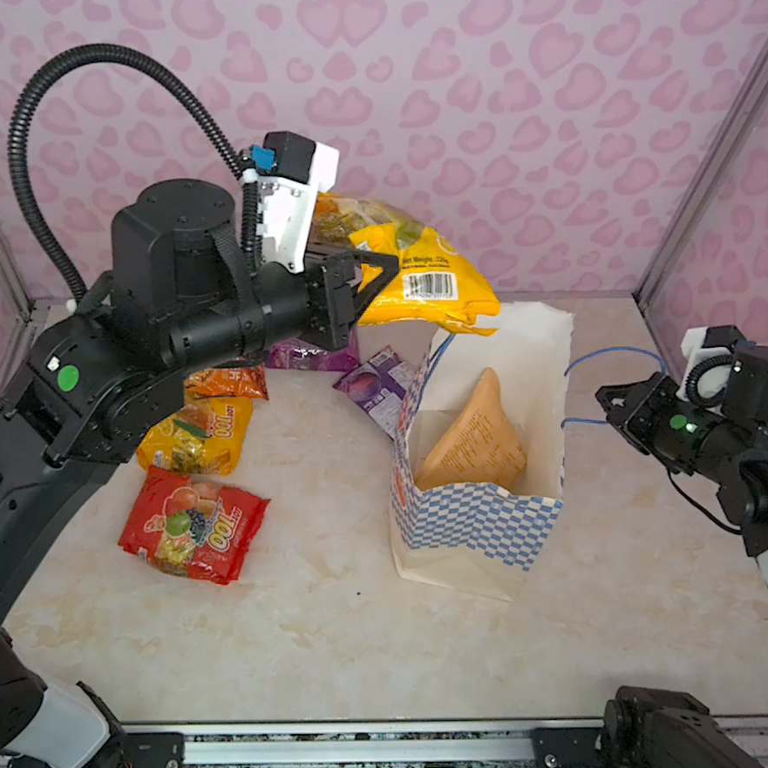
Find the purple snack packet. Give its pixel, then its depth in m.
(382, 384), 1.067 m
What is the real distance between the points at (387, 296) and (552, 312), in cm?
41.9
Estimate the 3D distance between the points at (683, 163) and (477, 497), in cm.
72.5
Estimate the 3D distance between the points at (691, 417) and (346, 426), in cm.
53.8
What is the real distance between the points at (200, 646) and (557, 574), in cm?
49.3
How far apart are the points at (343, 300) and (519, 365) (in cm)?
58.2
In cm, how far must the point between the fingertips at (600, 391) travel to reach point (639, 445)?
9.9
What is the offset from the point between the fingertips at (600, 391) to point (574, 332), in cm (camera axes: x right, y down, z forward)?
0.4, -7.0, 7.9
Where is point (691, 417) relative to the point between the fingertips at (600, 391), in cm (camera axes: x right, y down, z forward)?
2.5, 1.7, -13.0
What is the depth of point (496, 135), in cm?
102.2
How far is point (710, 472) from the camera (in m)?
0.576
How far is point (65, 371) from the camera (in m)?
0.374
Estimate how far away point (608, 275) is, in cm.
124.8
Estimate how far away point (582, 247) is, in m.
1.190
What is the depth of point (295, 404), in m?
1.073
